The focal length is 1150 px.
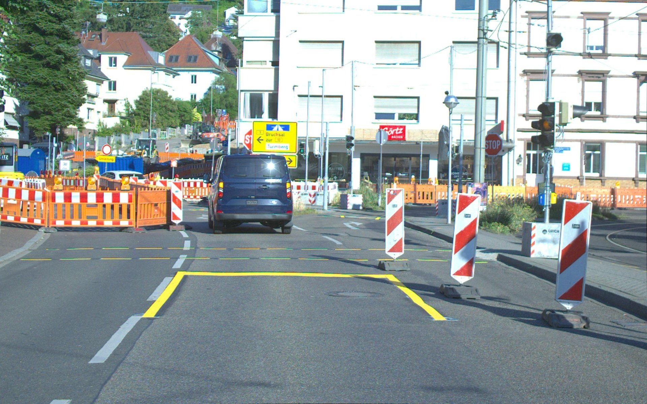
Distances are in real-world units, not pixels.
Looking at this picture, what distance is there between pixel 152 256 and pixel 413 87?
142 ft

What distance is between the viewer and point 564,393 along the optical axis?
8188mm

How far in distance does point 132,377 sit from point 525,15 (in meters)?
55.6

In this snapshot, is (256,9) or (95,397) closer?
(95,397)

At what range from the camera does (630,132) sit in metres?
61.6

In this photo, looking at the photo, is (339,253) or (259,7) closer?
(339,253)

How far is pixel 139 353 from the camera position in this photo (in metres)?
9.61

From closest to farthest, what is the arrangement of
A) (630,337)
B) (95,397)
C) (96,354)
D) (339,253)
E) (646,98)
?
(95,397), (96,354), (630,337), (339,253), (646,98)

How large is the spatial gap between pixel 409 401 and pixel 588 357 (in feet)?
8.64

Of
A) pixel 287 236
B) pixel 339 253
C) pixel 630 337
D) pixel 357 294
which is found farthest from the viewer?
pixel 287 236

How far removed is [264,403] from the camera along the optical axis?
7733 mm

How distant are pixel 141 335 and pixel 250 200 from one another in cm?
1718

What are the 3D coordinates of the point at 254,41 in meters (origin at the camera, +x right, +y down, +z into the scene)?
(-3.73, -8.73, 65.00)

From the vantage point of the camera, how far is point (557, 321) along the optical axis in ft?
38.8

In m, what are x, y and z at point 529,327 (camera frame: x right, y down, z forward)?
(2.11, 1.31, 11.73)

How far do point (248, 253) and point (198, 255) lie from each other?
4.56 feet

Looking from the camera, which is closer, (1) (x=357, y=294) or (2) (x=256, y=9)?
(1) (x=357, y=294)

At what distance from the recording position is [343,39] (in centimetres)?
6332

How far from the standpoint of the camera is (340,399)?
25.8 feet

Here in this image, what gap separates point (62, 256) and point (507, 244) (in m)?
9.36

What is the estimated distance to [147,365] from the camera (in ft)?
29.8

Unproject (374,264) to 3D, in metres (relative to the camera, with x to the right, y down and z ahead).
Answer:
(0.89, 1.11, 19.35)

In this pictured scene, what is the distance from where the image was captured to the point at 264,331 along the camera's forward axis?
11161 mm
